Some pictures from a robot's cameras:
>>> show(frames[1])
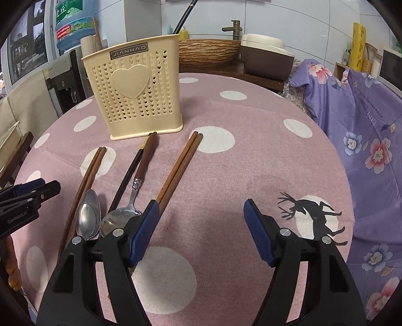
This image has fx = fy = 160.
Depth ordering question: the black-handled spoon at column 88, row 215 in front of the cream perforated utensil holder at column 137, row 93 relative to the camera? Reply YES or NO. YES
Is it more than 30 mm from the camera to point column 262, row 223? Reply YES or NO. YES
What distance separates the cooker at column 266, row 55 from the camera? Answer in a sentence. I'd estimate 441 mm.
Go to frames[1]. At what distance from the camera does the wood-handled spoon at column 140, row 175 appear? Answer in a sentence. It's 179 mm away.
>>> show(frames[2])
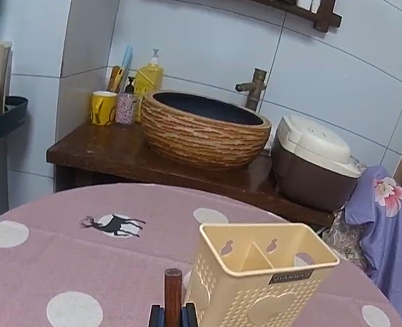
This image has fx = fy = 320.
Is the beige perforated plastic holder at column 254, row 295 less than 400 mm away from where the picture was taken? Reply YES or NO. YES
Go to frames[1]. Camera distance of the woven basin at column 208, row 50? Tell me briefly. Looks like 546 mm.
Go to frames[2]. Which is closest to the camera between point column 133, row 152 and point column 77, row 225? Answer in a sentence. Point column 77, row 225 is closer.
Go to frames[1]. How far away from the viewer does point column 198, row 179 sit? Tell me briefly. 183 mm from the camera.
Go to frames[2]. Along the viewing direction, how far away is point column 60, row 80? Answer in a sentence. The camera is 760 mm from point column 60, row 80.
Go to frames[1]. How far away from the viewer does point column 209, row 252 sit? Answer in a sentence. Its depth is about 124 mm.
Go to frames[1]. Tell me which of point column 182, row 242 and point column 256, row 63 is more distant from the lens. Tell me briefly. point column 256, row 63
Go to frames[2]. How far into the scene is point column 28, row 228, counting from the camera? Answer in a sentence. Point column 28, row 228 sits about 446 mm away.
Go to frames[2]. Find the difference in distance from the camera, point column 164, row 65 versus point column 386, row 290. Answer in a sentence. I'd say 392 mm.
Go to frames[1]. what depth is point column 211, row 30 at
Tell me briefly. Depth: 757 mm.
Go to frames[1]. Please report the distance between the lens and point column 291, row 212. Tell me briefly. Roughly 147 mm from the viewpoint.
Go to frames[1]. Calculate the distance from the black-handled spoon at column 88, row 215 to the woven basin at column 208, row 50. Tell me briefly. approx 705 mm
